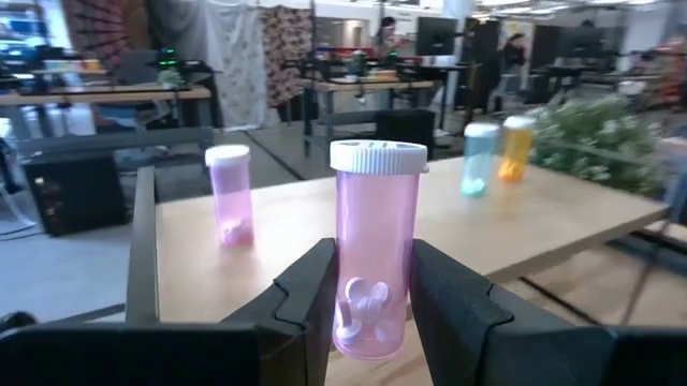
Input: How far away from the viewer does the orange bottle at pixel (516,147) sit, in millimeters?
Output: 341 millimeters
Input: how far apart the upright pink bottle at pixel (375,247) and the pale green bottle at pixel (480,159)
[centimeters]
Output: 22.5 centimeters
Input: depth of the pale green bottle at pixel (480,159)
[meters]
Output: 0.290 meters
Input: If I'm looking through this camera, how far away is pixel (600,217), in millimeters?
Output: 285 millimeters
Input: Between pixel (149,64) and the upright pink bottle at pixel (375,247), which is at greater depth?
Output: Pixel (149,64)
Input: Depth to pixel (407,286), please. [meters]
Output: 0.102 meters
